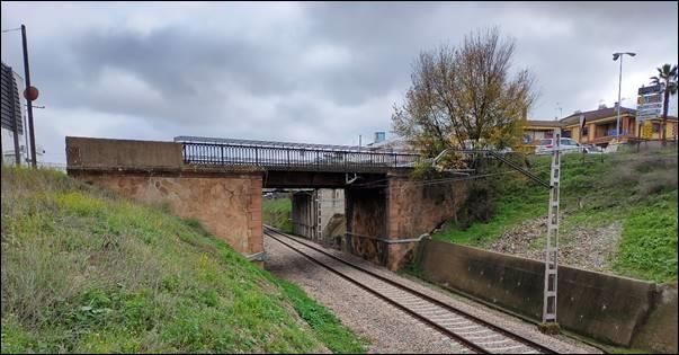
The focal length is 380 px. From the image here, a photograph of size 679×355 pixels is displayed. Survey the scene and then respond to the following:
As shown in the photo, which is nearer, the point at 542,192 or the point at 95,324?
the point at 95,324

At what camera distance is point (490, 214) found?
22031 mm

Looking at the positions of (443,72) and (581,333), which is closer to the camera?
(581,333)

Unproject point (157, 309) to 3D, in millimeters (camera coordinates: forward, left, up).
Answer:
(5387, 2556, -1846)

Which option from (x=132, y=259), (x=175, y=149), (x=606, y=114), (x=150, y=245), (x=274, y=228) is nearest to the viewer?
(x=132, y=259)

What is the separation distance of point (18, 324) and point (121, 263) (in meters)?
2.24

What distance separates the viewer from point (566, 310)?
1186 centimetres

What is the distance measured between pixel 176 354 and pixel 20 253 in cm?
326

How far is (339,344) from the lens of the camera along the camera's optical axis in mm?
5770

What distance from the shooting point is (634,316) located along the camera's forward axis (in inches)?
329

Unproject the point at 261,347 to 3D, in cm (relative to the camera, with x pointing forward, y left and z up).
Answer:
(532, 108, -235)

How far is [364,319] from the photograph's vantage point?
428 inches

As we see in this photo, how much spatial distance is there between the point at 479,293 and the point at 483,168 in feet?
31.2

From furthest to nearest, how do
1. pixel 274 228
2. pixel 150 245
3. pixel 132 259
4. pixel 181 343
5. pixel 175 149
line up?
pixel 274 228 > pixel 175 149 > pixel 150 245 > pixel 132 259 > pixel 181 343

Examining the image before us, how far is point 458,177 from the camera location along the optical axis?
2341 cm

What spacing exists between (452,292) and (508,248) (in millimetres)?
3196

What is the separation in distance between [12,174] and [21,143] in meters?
8.58

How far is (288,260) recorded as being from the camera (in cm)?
2534

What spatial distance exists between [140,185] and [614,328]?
16.8 m

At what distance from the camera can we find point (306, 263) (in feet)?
80.3

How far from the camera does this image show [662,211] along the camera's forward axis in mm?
3359

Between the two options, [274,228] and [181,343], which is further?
[274,228]

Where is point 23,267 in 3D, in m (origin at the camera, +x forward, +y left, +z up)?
(5.29, 4.36, -1.24)
